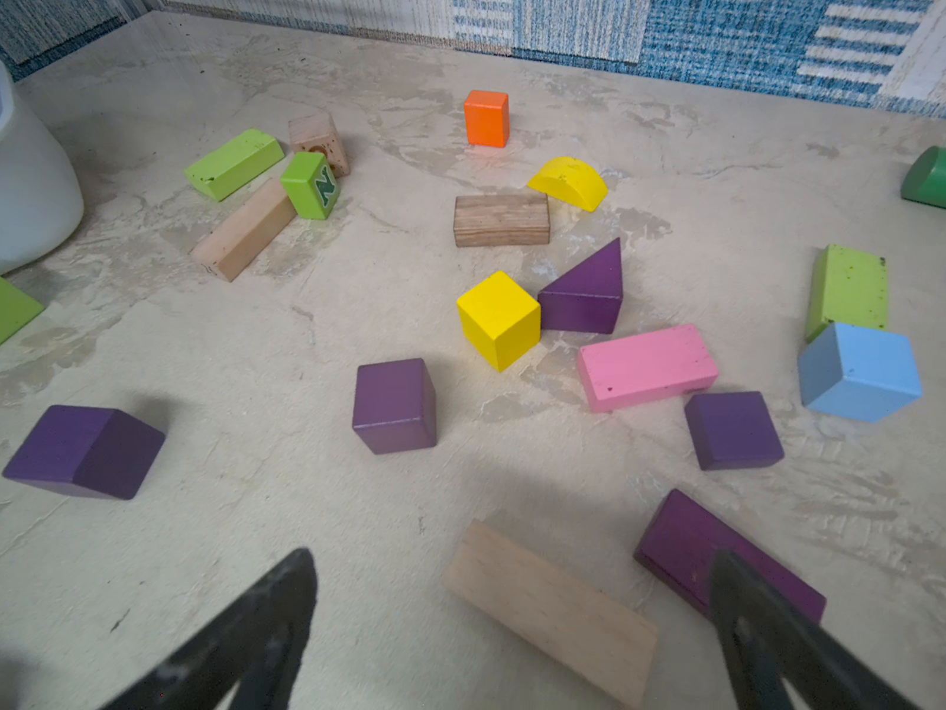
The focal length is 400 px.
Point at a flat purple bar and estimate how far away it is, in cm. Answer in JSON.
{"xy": [689, 541], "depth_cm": 15.2}
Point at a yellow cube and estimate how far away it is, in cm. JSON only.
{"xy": [497, 319], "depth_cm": 19.0}
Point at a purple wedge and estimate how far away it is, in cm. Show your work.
Location: (584, 294)
Edges: (541, 290), (622, 285)
Size in pixels = √((622 − 541)² + (290 − 285)²) = 81 px
Physical size ≈ 4.0 cm
Distance from the camera = focal length × physical size ÷ size in pixels = 400 × 4.0 ÷ 81 = 19.8 cm
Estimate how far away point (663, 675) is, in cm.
14.3
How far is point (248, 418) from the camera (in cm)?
20.0
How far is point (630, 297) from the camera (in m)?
0.232
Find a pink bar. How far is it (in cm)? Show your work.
Location: (647, 365)
Edges: (582, 382), (709, 353)
Size in pixels = √((709 − 582)² + (382 − 353)²) = 130 px
Physical size ≈ 6.4 cm
Distance from the camera = focal length × physical size ÷ size in pixels = 400 × 6.4 ÷ 130 = 19.7 cm
